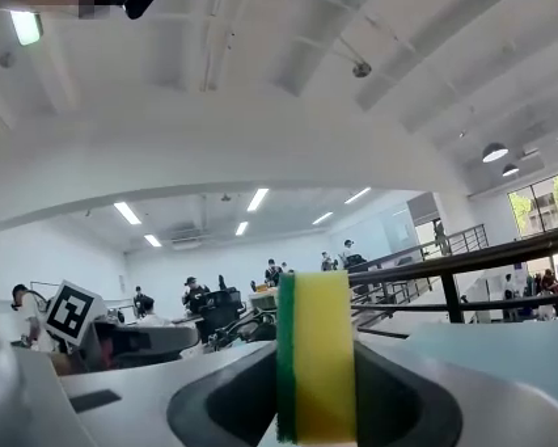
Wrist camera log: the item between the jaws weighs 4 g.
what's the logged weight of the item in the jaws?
The item in the jaws is logged at 4 g.
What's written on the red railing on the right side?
The railing on the right is black, not red, and no writing is visible on it.
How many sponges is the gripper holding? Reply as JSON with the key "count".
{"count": 1}
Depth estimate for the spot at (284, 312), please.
0.09 m
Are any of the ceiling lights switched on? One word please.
Yes
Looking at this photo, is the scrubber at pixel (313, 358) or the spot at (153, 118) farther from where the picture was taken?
The spot at (153, 118)
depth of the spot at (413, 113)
3.37 m
